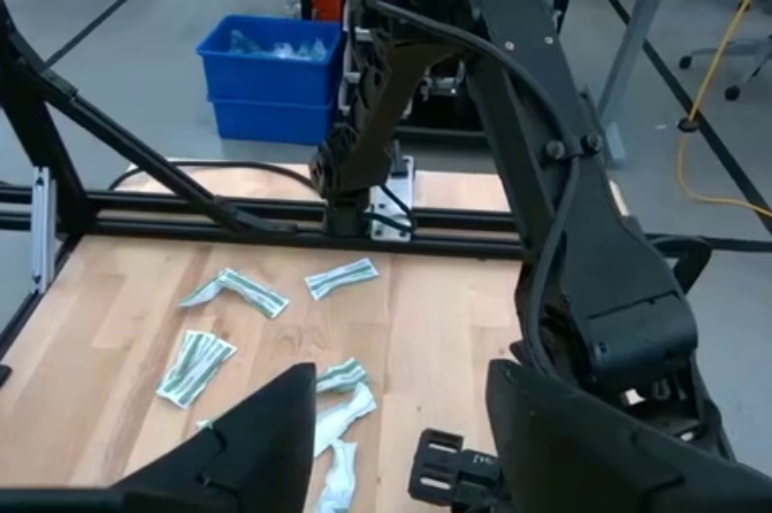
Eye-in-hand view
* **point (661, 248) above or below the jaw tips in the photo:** above
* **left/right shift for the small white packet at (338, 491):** left: 2.1 centimeters
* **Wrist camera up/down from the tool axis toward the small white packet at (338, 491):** down
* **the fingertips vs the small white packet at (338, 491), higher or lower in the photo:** higher
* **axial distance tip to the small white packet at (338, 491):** 27.4 centimeters
